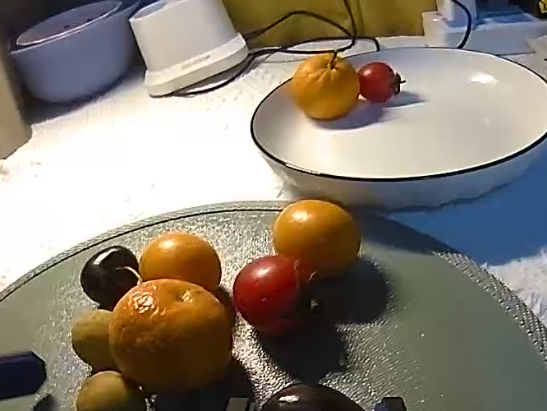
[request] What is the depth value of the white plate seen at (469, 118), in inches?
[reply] Measured from the camera, the white plate seen at (469, 118) is 11.5 in away.
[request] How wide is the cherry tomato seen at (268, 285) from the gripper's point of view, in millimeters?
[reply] The true width of the cherry tomato seen at (268, 285) is 27 mm.
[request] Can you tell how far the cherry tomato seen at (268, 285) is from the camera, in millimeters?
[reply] The distance from the camera to the cherry tomato seen at (268, 285) is 182 mm.
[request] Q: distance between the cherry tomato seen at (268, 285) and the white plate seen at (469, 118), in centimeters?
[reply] Taking depth into account, the cherry tomato seen at (268, 285) and the white plate seen at (469, 118) are 18.7 cm apart.
